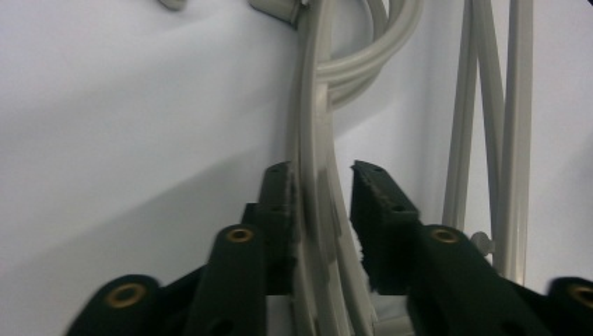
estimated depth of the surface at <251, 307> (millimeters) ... 51
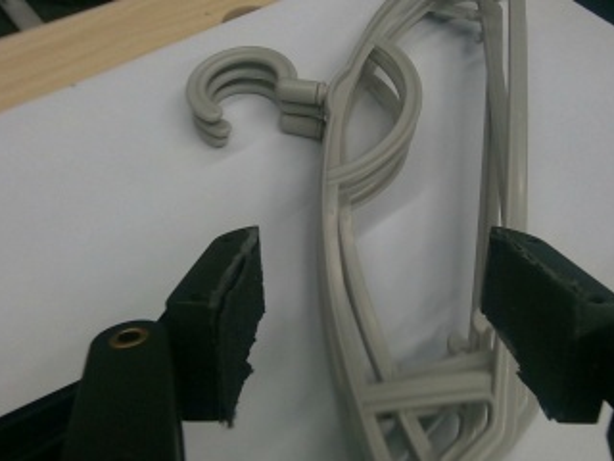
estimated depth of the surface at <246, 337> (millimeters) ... 86
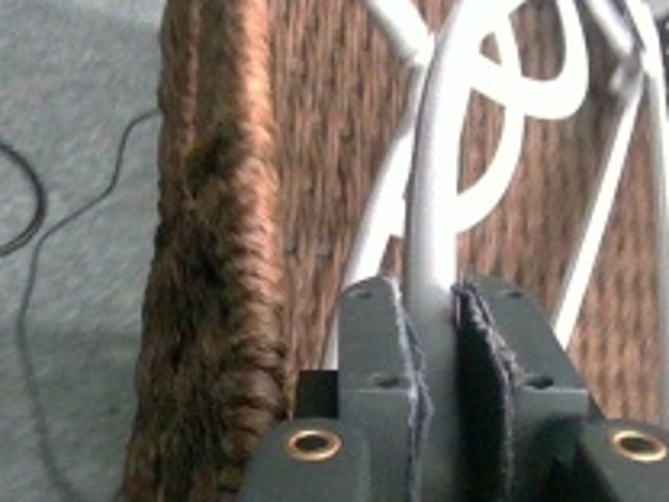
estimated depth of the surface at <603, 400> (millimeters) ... 275
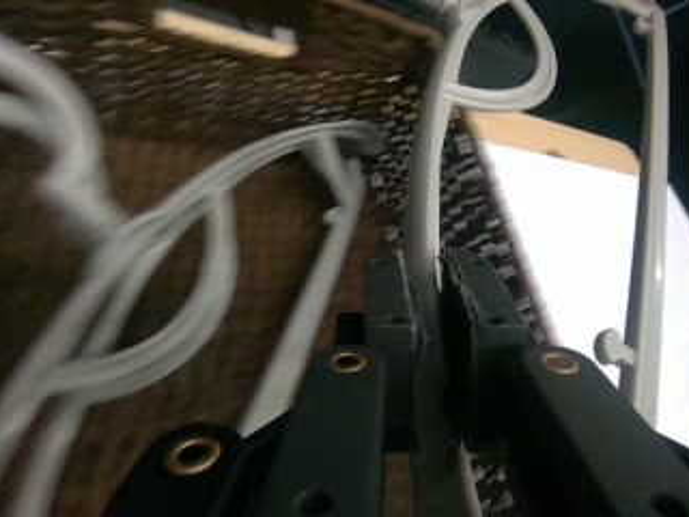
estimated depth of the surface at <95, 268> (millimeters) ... 193
